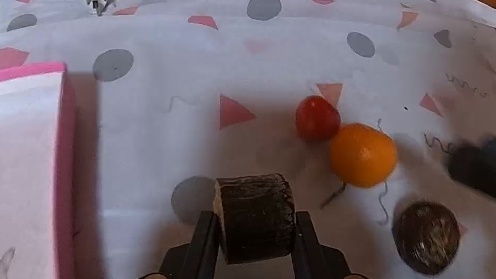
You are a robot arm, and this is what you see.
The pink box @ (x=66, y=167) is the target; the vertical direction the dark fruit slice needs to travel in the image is up.
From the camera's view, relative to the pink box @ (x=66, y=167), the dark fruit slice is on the right.
